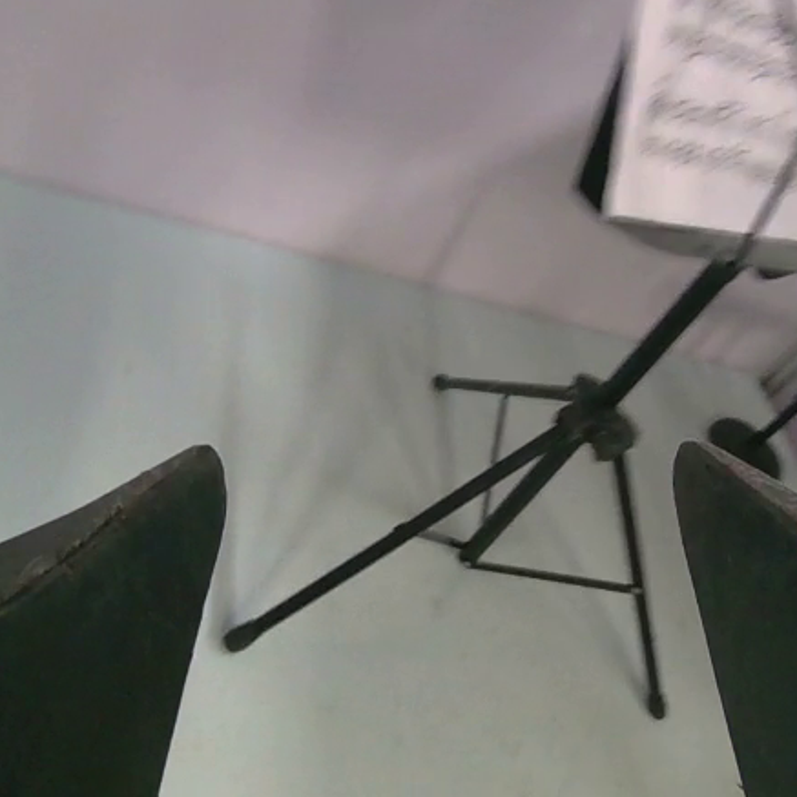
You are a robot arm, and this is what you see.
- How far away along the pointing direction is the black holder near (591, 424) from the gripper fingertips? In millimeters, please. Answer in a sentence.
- Counting only the direction the gripper points, the black holder near (591, 424) is ahead of the jaw tips by 245 mm.
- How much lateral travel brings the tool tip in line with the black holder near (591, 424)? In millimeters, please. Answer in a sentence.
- Lining my fingers up with the black holder near (591, 424) takes a sideways move of 103 mm to the right.
